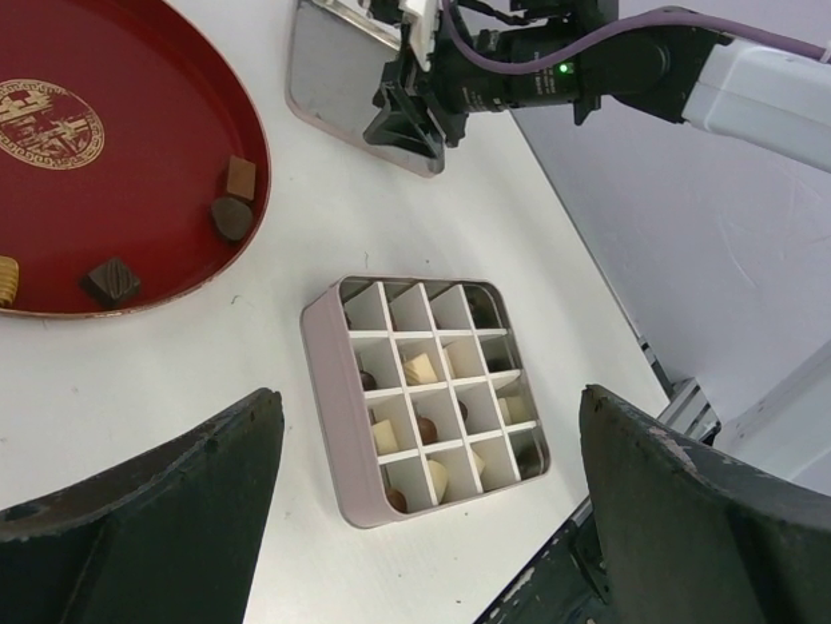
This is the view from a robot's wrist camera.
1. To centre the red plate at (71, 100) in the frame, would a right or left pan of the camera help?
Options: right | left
left
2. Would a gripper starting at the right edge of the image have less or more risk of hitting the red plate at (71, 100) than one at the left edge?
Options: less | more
less
